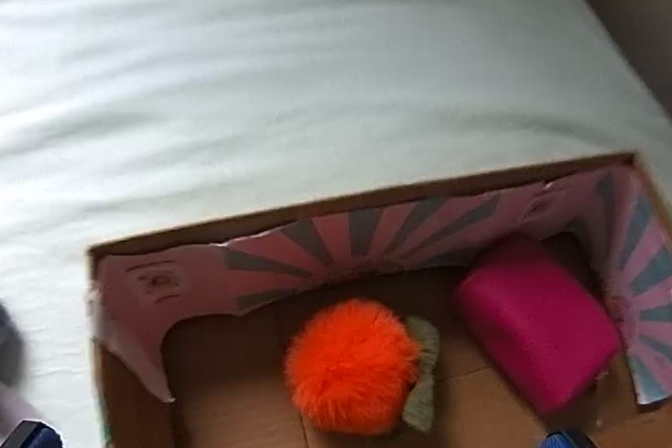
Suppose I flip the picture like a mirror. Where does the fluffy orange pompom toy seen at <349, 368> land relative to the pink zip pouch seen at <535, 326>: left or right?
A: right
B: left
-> A
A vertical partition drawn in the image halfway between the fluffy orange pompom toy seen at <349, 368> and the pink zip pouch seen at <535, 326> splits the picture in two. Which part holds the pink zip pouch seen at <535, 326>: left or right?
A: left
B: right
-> B
